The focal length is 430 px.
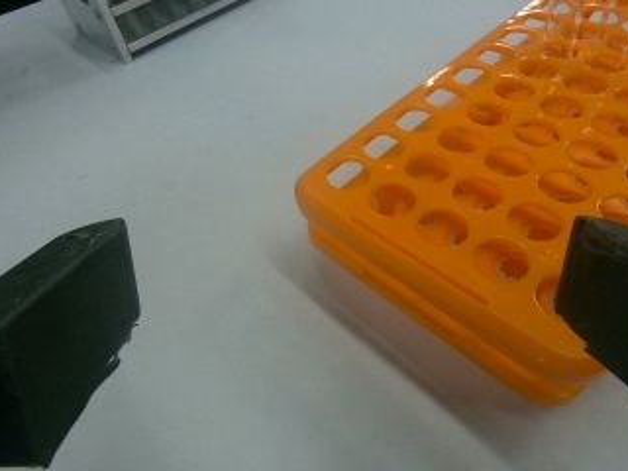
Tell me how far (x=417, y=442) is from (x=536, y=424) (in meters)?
0.04

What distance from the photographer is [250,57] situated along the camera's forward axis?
0.34m

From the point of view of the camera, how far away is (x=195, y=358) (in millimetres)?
183

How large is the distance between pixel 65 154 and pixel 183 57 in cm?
13.0

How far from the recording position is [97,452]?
162 millimetres

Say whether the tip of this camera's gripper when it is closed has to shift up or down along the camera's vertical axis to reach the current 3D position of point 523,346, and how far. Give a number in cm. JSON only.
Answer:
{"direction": "down", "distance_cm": 2.6}

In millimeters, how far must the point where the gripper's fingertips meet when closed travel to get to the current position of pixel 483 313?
50

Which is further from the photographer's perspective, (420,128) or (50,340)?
(420,128)

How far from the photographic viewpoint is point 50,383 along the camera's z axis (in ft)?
0.20

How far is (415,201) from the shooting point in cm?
16.2

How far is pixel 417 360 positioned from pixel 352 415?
0.03m

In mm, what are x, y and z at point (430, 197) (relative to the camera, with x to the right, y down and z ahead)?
(44, -14, 161)

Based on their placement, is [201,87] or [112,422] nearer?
[112,422]

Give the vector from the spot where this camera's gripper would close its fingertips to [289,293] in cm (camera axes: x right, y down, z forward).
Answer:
(-2.1, 2.0, 8.7)

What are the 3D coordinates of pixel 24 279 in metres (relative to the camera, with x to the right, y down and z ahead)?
(-0.044, 0.007, 0.064)

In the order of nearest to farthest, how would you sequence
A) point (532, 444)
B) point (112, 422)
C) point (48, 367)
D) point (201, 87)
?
point (48, 367) → point (532, 444) → point (112, 422) → point (201, 87)

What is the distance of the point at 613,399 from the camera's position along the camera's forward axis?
155 mm

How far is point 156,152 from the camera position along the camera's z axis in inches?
10.93

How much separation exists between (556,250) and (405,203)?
5.4 cm

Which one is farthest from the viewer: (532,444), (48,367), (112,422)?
(112,422)

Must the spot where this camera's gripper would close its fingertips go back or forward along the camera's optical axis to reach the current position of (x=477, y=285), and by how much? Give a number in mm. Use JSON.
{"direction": "forward", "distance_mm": 23}

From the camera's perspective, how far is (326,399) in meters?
0.17

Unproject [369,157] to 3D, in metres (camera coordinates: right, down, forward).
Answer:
(0.023, -0.032, 0.178)

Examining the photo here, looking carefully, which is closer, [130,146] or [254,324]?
[254,324]

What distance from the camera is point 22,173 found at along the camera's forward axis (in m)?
0.28

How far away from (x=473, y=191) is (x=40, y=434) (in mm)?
151
